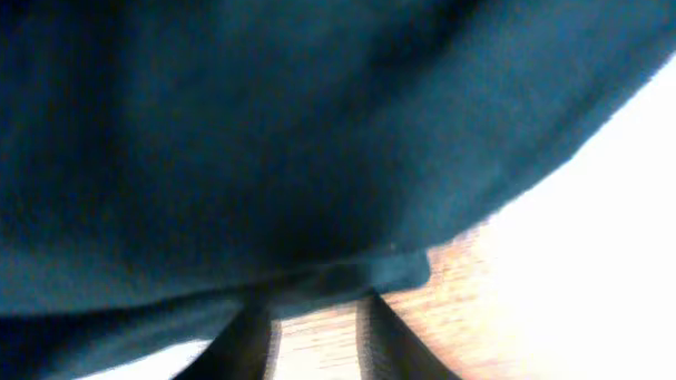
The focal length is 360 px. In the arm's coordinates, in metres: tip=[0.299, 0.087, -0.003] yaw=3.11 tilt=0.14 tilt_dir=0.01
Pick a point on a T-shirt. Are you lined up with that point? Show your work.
T-shirt: pixel (244, 135)
Spot straight below the gripper: (317, 303)
Error right in the image: about -0.016 m
Error up in the image: about 0.047 m
Image right, in the arm's axes = (cos(yaw), sin(yaw)) = (cos(3.11), sin(3.11)) = (-1.000, 0.032)
Image up, in the arm's axes = (-sin(yaw), cos(yaw)) = (-0.032, -1.000)
Move = error right * image right + error up * image up = -0.016 * (-1.000, 0.032) + 0.047 * (-0.032, -1.000) = (0.014, -0.048) m
New position = tip + move = (0.299, 0.087) + (0.014, -0.048) = (0.313, 0.039) m
Distance to move = sqrt(0.014^2 + (-0.048)^2) = 0.050 m
Lined up (within 0.02 m)? 0.050 >= 0.02, so no
